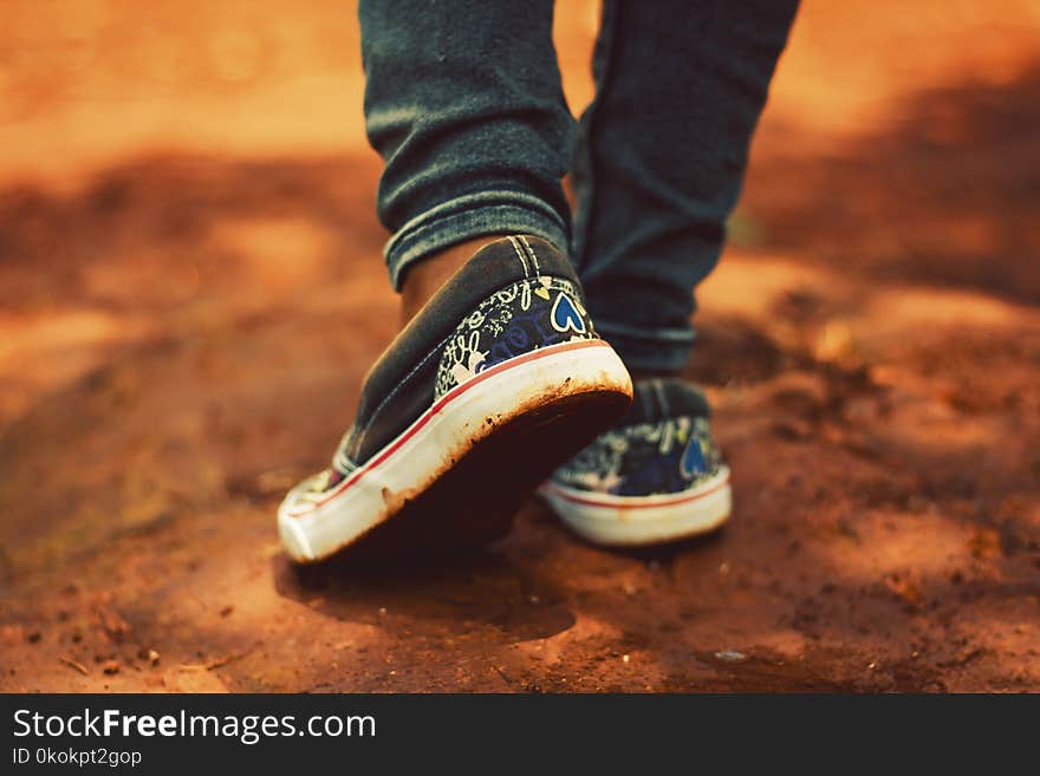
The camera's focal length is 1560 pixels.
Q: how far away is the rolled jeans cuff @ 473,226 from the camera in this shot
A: 81.6 cm
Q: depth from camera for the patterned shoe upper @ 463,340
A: 81.4 cm
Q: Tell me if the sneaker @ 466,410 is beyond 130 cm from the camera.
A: no
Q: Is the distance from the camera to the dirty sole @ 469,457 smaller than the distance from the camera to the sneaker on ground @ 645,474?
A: yes
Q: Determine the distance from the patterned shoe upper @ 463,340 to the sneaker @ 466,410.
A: 4.0 cm
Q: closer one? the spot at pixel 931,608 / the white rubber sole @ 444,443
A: the white rubber sole @ 444,443
